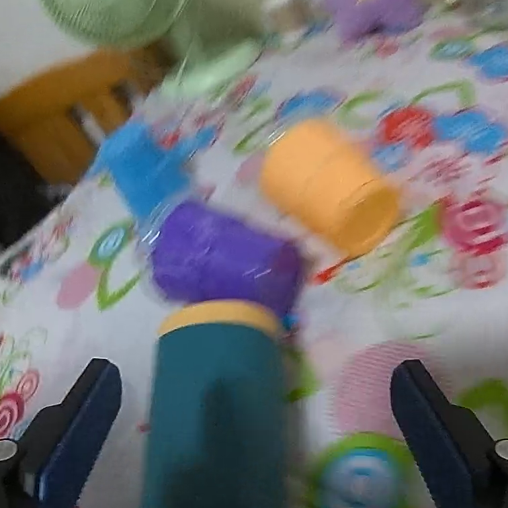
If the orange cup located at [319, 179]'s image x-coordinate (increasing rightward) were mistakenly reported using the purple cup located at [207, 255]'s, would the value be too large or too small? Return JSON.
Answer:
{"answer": "too small"}
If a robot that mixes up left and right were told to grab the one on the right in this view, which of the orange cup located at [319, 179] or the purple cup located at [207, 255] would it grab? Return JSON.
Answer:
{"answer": "the purple cup"}
